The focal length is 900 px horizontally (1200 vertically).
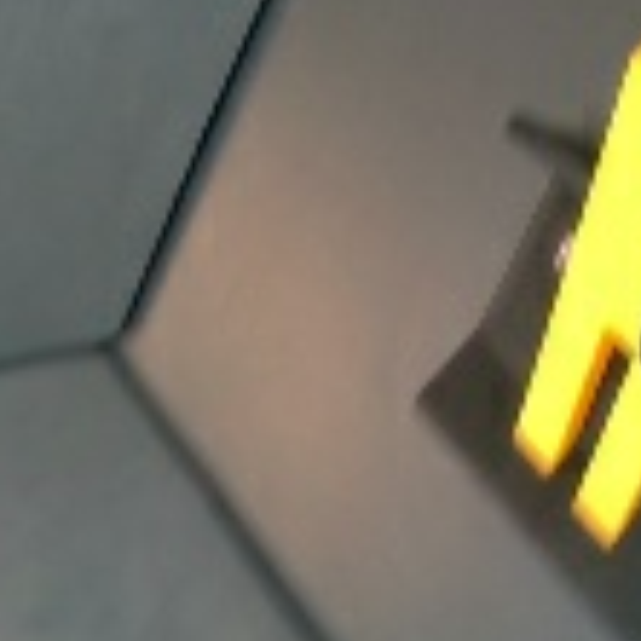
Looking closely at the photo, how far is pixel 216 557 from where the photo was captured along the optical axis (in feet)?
1.545

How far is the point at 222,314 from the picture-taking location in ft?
1.589

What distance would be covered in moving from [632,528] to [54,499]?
0.296 meters

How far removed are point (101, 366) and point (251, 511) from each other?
0.366 ft

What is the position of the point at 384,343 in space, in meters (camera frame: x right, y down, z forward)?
(0.031, 0.008, 0.430)

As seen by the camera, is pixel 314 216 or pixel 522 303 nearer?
pixel 522 303

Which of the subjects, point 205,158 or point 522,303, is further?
point 205,158

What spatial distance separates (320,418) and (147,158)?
0.137 meters

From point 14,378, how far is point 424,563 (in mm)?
247

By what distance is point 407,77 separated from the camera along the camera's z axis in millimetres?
418

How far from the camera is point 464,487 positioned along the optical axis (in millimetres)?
410

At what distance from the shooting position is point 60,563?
47.5 centimetres

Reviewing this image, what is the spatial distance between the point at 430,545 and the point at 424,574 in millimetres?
11

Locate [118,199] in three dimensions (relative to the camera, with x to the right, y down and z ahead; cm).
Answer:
(-10.5, -4.8, 48.8)

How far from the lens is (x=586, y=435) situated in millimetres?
367

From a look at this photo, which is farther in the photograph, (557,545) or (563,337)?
(557,545)

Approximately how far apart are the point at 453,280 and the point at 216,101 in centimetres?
15.4

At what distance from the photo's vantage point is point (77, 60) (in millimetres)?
461

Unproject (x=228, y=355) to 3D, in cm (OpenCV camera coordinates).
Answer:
(-4.7, 1.3, 48.3)

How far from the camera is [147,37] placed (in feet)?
1.501

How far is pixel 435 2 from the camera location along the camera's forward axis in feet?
1.339

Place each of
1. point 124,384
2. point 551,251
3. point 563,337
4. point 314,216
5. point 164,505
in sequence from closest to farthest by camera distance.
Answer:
point 563,337 → point 551,251 → point 314,216 → point 164,505 → point 124,384

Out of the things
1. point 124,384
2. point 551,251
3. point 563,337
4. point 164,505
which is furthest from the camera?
point 124,384
